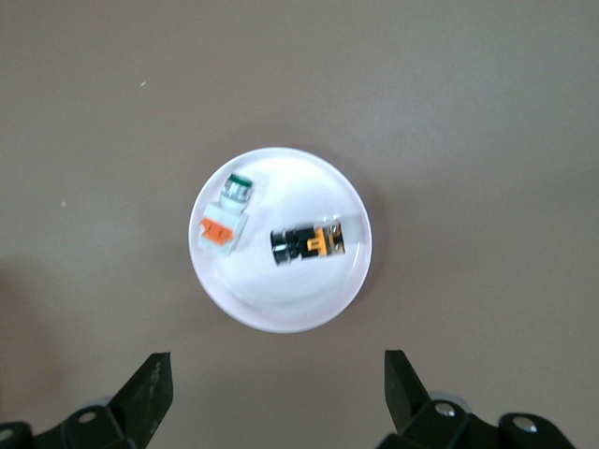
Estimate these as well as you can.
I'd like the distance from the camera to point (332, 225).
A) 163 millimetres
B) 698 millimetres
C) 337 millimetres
C
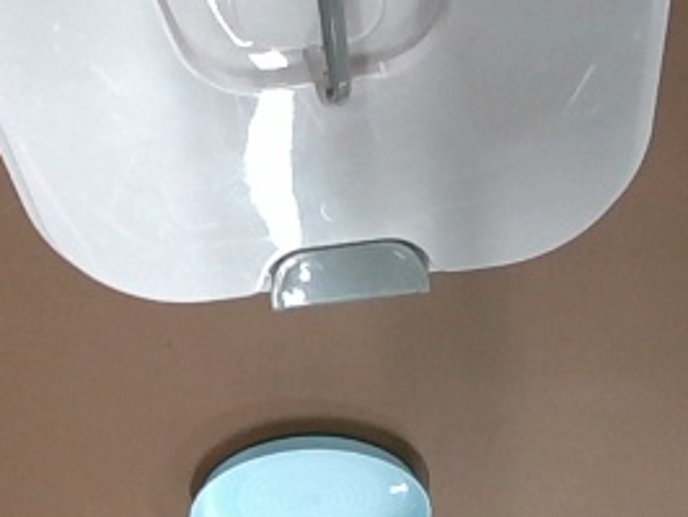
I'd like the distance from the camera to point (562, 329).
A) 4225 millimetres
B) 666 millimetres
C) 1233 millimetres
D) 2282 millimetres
B
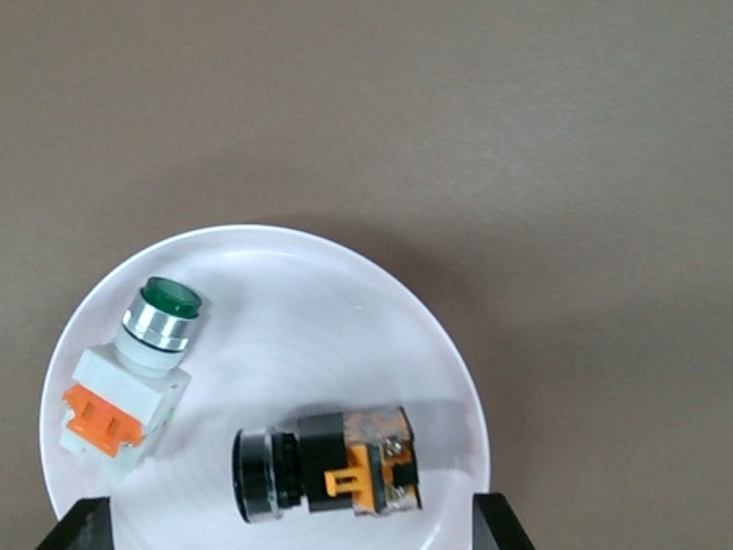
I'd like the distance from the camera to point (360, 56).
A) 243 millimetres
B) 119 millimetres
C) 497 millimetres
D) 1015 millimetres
A
